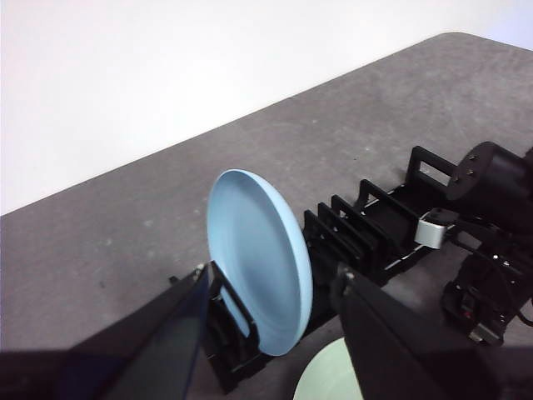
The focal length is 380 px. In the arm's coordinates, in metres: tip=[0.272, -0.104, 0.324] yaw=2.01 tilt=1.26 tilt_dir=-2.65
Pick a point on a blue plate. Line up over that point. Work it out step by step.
Blue plate: pixel (258, 247)
Going straight down, the gripper lands: below the image
Error right in the image ≈ -0.048 m
Error up in the image ≈ 0.224 m
Image right, in the arm's axes = (cos(yaw), sin(yaw)) = (cos(2.01), sin(2.01)) = (-0.425, 0.905)
Image up, in the arm's axes = (-sin(yaw), cos(yaw)) = (-0.905, -0.425)
Move = error right × image right + error up × image up = -0.048 × (-0.425, 0.905) + 0.224 × (-0.905, -0.425) = (-0.182, -0.139) m
New position = tip + move = (0.272, -0.104) + (-0.182, -0.139) = (0.090, -0.243) m
Distance to move = √((-0.182)² + (-0.139)²) = 0.229 m
Lined up already (within 0.02 m)? 0.229 ≥ 0.02, so no
